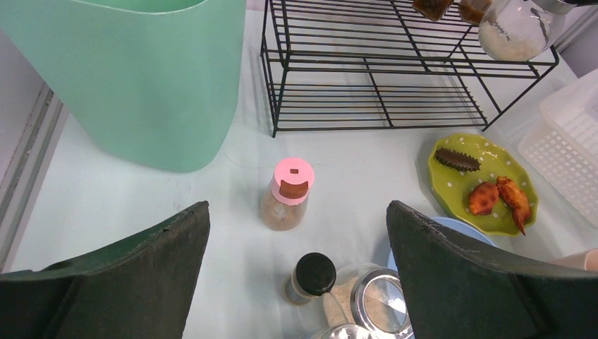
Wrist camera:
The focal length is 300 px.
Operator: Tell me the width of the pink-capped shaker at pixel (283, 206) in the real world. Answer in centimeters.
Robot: 4.7 cm.
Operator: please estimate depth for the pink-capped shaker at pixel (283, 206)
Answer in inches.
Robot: 14.4 in.
